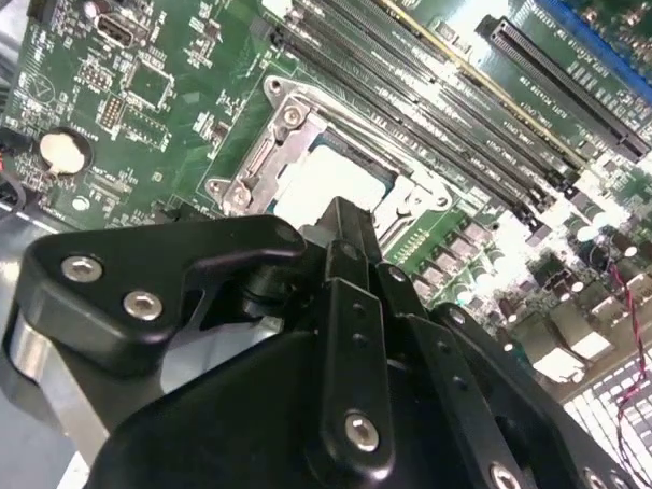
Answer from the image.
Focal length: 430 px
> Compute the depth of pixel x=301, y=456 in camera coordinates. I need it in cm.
Approximately 6.2 cm.
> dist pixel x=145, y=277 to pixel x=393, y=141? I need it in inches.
Approximately 5.6 in.
